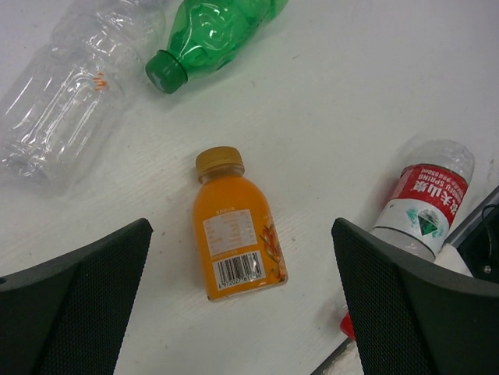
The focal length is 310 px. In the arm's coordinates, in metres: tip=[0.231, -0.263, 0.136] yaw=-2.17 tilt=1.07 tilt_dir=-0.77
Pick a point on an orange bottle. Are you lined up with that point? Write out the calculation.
Orange bottle: at (235, 228)
Where the gripper would land if lowered straight down: (209, 243)
Offset right in the image ≈ 0.016 m
Offset up in the image ≈ 0.011 m
Image right, in the arm's axes = (cos(yaw), sin(yaw)) = (cos(-2.17), sin(-2.17)) = (-0.564, -0.826)
Image up, in the arm's axes = (-sin(yaw), cos(yaw)) = (0.826, -0.564)
Move = offset right × image right + offset up × image up = 0.016 × (-0.564, -0.826) + 0.011 × (0.826, -0.564) = (0.000, -0.019) m
Target = tip + move = (0.231, -0.263) + (0.000, -0.019) = (0.231, -0.282) m
Length of the move = √(0.000² + (-0.019)²) = 0.019 m
Lined up (within 0.02 m)? 0.019 < 0.02, so yes
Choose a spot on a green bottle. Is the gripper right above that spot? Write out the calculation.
Green bottle: at (210, 30)
Where the gripper would land if lowered straight down: (209, 243)
Offset right in the image ≈ -0.006 m
Offset up in the image ≈ 0.170 m
Image right, in the arm's axes = (cos(yaw), sin(yaw)) = (cos(-2.17), sin(-2.17)) = (-0.564, -0.826)
Image up, in the arm's axes = (-sin(yaw), cos(yaw)) = (0.826, -0.564)
Move = offset right × image right + offset up × image up = -0.006 × (-0.564, -0.826) + 0.170 × (0.826, -0.564) = (0.144, -0.091) m
Target = tip + move = (0.231, -0.263) + (0.144, -0.091) = (0.375, -0.354) m
Length of the move = √(0.144² + (-0.091)²) = 0.170 m
Lined up (within 0.02 m)? 0.170 ≥ 0.02, so no
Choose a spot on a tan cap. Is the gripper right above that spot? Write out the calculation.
Tan cap: at (224, 155)
Where the gripper would land if lowered straight down: (209, 243)
Offset right in the image ≈ 0.011 m
Offset up in the image ≈ 0.071 m
Image right, in the arm's axes = (cos(yaw), sin(yaw)) = (cos(-2.17), sin(-2.17)) = (-0.564, -0.826)
Image up, in the arm's axes = (-sin(yaw), cos(yaw)) = (0.826, -0.564)
Move = offset right × image right + offset up × image up = 0.011 × (-0.564, -0.826) + 0.071 × (0.826, -0.564) = (0.052, -0.049) m
Target = tip + move = (0.231, -0.263) + (0.052, -0.049) = (0.283, -0.312) m
Length of the move = √(0.052² + (-0.049)²) = 0.071 m
Lined up (within 0.02 m)? 0.071 ≥ 0.02, so no
